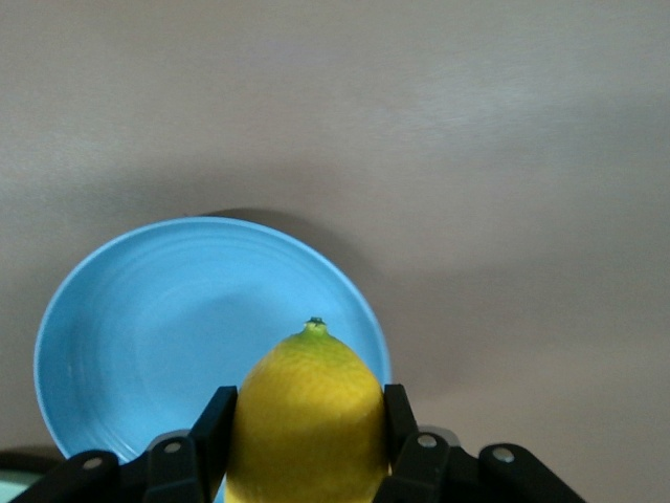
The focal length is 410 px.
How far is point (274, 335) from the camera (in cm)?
24.3
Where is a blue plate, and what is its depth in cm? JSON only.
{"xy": [165, 316], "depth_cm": 23.7}
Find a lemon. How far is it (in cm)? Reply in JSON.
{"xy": [308, 423], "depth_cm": 12.6}
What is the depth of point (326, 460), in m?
0.122
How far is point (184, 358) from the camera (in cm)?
24.4
